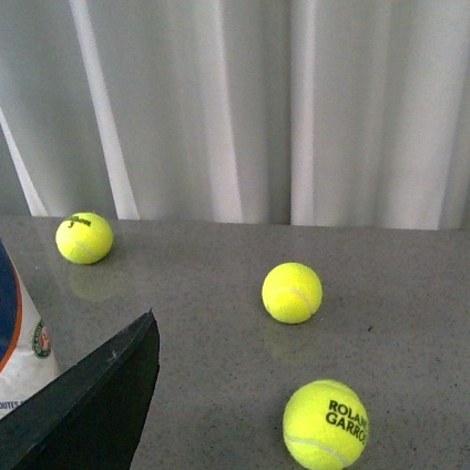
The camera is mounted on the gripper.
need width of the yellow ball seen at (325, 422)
7 cm
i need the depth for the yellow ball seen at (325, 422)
33 cm
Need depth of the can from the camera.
28 cm
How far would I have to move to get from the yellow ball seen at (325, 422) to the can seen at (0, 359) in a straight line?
22 cm
